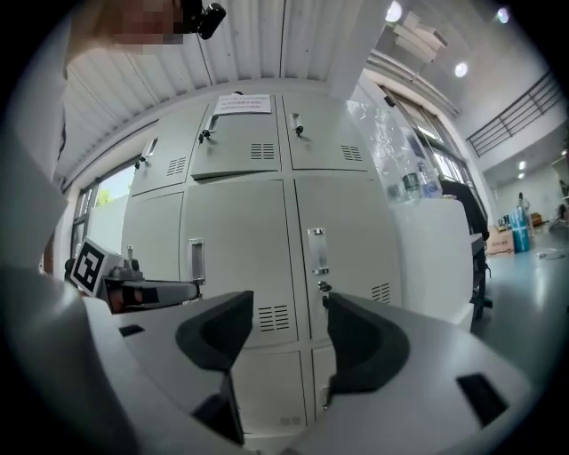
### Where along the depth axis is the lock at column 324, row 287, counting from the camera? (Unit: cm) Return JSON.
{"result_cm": 28.5}

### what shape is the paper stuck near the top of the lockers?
it's a rectangle.

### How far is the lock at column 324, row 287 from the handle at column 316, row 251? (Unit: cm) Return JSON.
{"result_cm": 8.7}

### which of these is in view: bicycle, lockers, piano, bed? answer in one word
lockers

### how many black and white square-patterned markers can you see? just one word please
one

